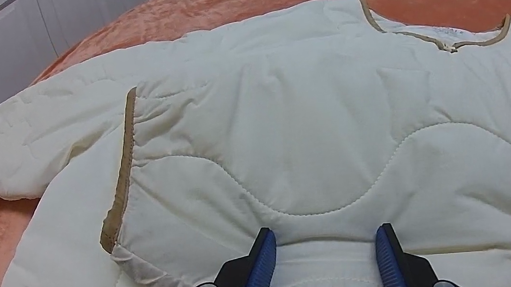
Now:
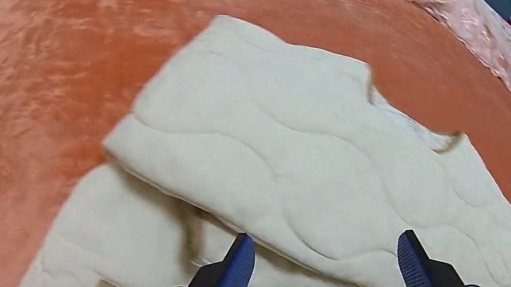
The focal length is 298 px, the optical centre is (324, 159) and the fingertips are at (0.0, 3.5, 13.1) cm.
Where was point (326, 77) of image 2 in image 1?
[308, 20]
